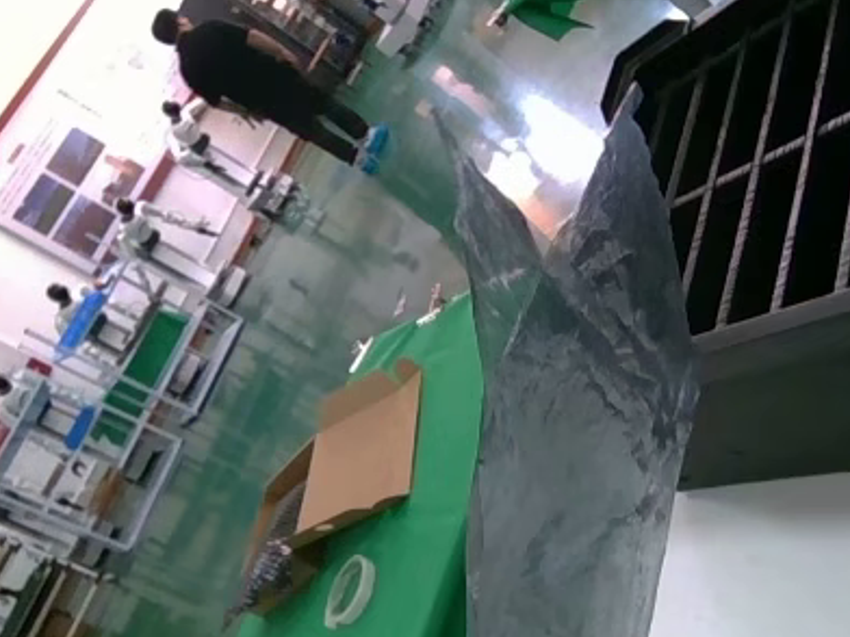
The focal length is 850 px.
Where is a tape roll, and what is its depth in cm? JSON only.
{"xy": [354, 581], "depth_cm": 106.8}
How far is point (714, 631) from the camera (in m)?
0.543
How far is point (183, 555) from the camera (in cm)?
528.9
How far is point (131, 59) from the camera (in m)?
7.528
